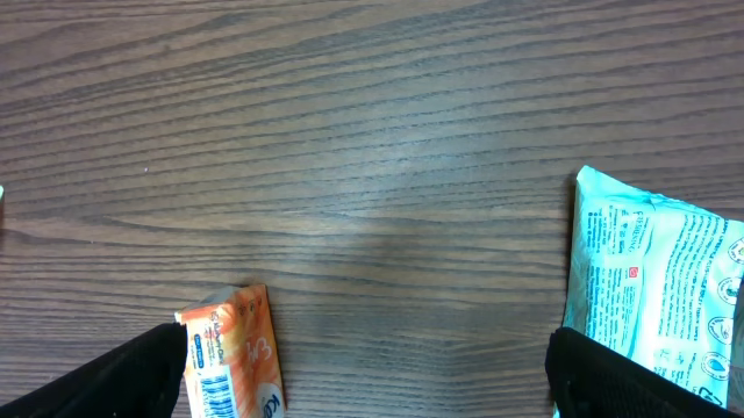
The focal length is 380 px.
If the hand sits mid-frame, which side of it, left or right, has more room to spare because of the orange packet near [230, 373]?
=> Right.
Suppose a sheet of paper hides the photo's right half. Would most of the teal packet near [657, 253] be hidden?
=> Yes.
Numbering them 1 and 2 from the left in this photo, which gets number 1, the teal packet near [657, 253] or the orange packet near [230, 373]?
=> The orange packet.
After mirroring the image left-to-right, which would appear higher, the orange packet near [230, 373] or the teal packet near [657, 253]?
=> The teal packet.
